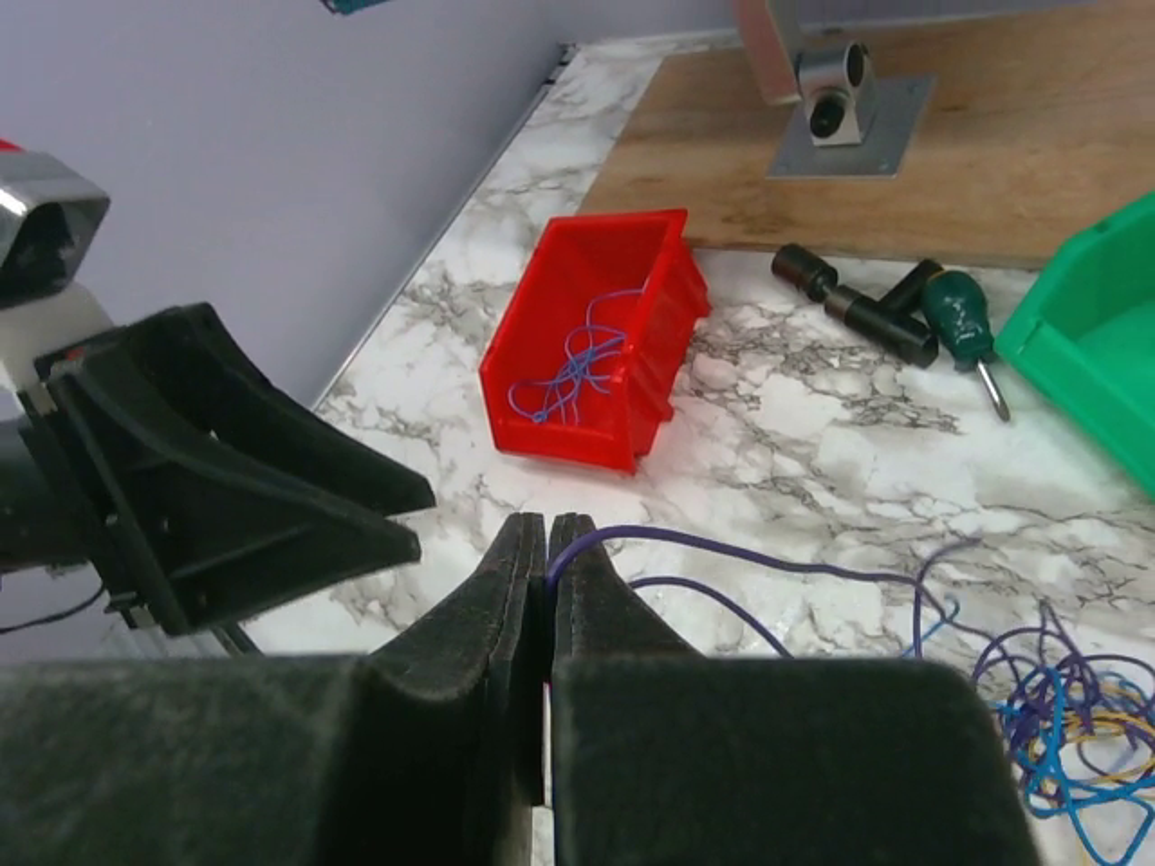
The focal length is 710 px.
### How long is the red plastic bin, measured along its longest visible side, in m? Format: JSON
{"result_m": 0.185}

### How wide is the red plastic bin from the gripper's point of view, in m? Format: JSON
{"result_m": 0.131}

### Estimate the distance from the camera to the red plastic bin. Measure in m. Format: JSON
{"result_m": 0.451}

